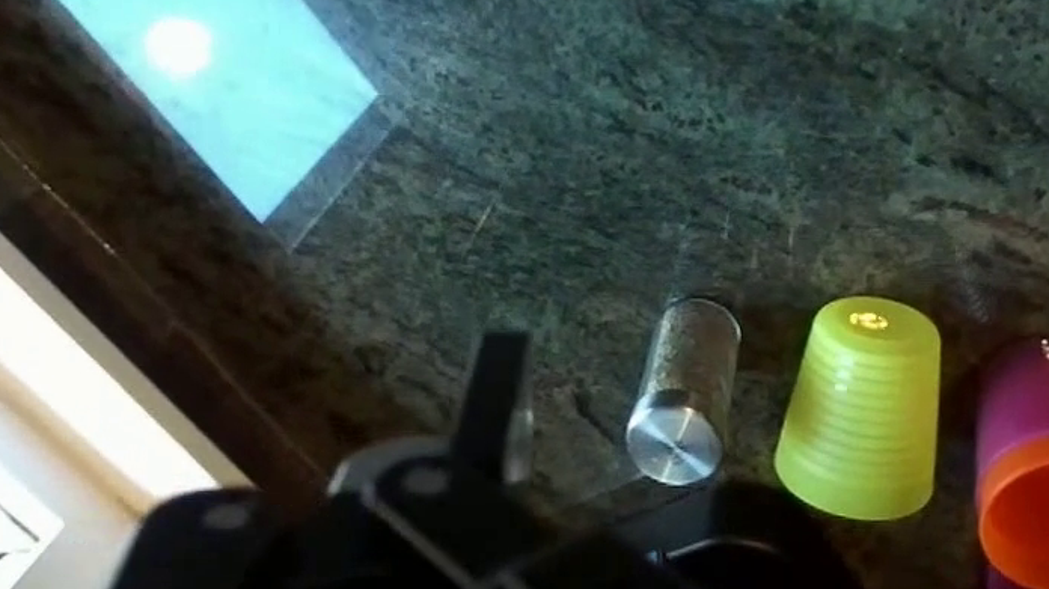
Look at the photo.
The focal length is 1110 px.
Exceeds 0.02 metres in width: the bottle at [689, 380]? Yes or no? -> Yes
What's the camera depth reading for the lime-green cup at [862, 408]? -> Close to 0.496 metres.
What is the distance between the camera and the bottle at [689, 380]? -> Maybe 0.495 metres.
